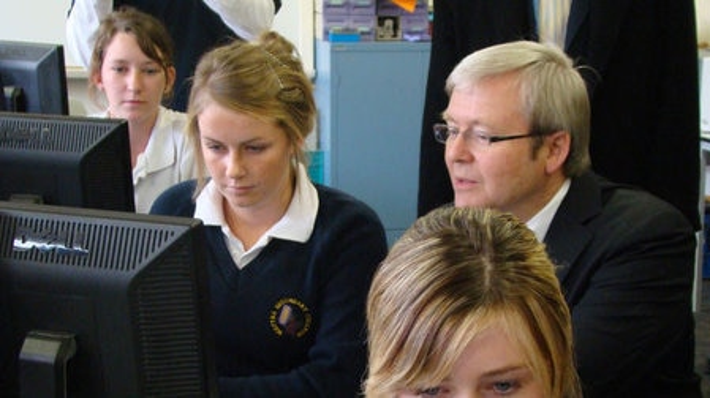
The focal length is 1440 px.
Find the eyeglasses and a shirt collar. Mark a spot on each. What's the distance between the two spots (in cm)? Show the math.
Eyeglasses: at (473, 136), depth ≈ 191.0 cm
Shirt collar: at (283, 226), depth ≈ 192.9 cm
Gap across the image ≈ 28.0 cm
Depth gap = 192.9 − 191.0 = 1.9 cm
Distance = √(gap across the image² + depth gap²) = √(28.0² + 1.9²) = 28.1 cm
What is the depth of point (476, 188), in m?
1.921
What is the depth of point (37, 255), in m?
1.452
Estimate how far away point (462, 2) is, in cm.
242.6
